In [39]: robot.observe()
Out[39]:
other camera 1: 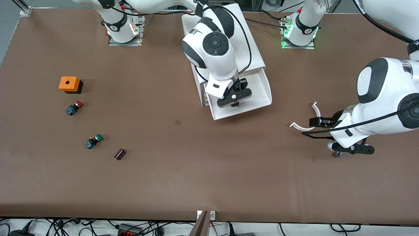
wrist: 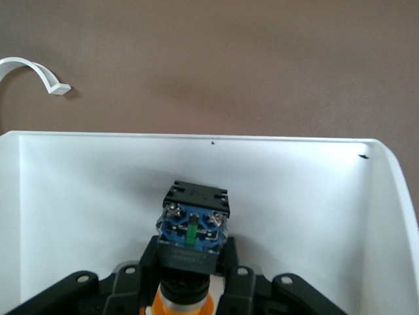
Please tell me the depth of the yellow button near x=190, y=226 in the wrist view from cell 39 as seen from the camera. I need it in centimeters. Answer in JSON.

{"estimate_cm": 13.0}

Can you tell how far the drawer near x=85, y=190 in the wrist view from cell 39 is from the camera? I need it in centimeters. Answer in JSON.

{"estimate_cm": 20.0}

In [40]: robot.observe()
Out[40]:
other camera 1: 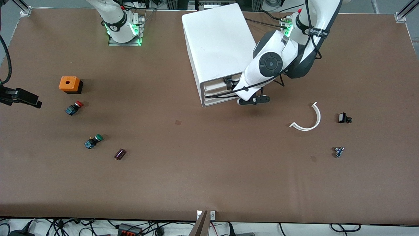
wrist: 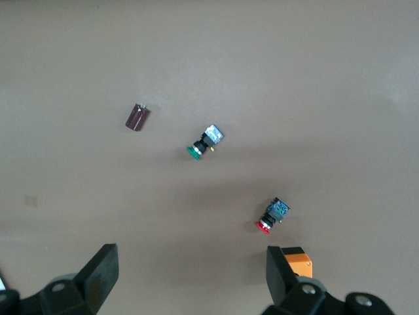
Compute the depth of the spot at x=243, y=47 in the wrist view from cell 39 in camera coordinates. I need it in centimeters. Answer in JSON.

{"estimate_cm": 36.0}

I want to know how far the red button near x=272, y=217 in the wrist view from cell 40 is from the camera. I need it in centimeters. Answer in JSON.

{"estimate_cm": 55.7}

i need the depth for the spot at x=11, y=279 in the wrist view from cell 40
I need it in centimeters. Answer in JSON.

{"estimate_cm": 60.4}

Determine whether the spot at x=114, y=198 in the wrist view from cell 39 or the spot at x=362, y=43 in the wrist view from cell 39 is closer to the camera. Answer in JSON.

{"estimate": "spot at x=114, y=198 in the wrist view from cell 39"}

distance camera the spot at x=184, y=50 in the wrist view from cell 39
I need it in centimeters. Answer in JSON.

{"estimate_cm": 37.7}

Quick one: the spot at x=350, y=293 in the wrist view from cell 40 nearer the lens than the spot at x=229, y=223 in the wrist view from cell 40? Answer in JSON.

{"estimate": true}

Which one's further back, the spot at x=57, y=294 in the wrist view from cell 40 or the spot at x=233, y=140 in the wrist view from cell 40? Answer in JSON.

{"estimate": "spot at x=233, y=140 in the wrist view from cell 40"}

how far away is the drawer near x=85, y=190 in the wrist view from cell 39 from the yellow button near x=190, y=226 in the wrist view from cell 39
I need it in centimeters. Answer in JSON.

{"estimate_cm": 11.3}

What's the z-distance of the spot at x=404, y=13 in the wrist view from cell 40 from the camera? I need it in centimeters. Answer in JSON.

{"estimate_cm": 51.4}

